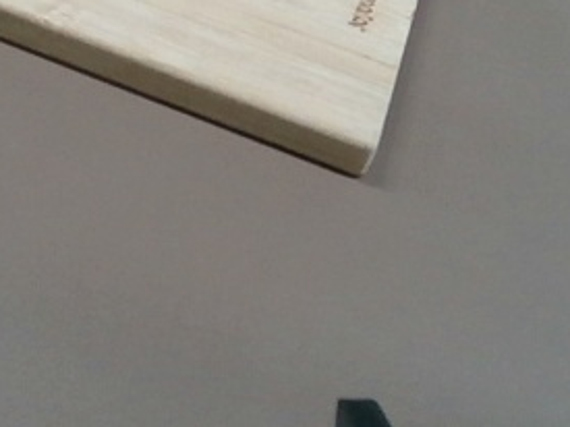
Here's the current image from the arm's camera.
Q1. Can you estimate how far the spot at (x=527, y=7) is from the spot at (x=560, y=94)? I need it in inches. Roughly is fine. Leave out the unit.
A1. 4

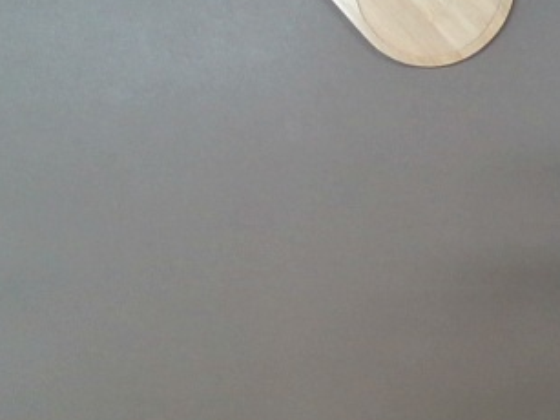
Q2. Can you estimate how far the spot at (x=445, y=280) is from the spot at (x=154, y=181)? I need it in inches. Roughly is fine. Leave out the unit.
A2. 10

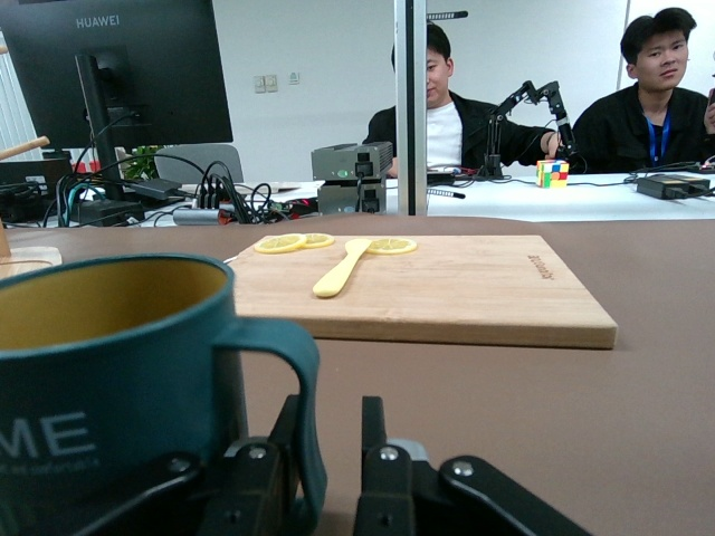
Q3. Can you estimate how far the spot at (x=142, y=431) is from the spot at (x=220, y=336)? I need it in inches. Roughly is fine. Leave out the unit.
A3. 1

